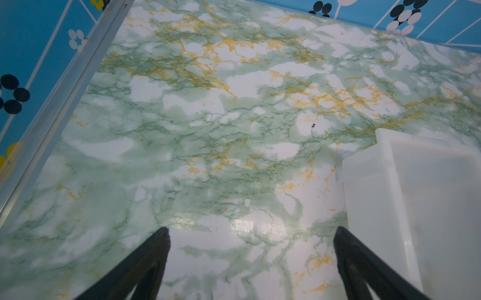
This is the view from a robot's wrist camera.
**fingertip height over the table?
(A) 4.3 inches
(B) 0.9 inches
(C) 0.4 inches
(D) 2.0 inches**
(A) 4.3 inches

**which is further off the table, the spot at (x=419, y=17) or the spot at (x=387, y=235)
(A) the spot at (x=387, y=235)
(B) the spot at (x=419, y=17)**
(A) the spot at (x=387, y=235)

